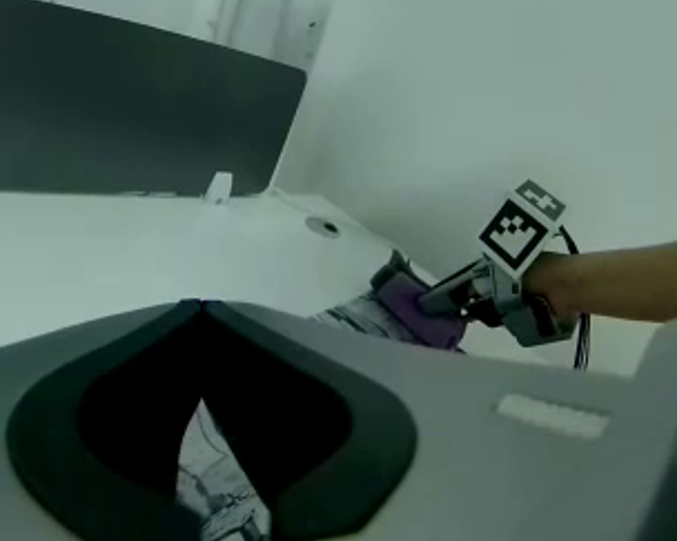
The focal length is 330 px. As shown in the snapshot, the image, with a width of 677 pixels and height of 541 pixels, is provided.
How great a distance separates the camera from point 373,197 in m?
0.705

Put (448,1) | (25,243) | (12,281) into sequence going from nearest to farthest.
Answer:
(12,281) → (25,243) → (448,1)

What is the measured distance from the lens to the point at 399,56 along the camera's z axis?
57.8 cm

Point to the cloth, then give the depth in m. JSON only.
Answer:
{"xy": [415, 303], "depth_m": 0.483}

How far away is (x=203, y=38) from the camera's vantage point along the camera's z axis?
1.167ft

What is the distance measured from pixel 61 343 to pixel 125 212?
39.9cm

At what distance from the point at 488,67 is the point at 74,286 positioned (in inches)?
26.63

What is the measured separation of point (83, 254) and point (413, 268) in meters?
0.548

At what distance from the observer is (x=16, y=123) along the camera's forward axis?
0.228m

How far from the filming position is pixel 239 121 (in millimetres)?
460

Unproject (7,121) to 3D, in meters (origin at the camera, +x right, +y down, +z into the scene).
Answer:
(-0.352, -0.138, 0.219)

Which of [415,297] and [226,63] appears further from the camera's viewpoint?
[415,297]

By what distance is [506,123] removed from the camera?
1.795 feet

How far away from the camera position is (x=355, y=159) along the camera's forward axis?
2.302ft

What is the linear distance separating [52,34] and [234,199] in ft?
1.360

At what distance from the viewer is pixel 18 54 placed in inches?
7.17

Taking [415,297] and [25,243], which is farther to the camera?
[415,297]

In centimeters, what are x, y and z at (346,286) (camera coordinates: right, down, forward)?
(1.1, 2.2, 51.4)
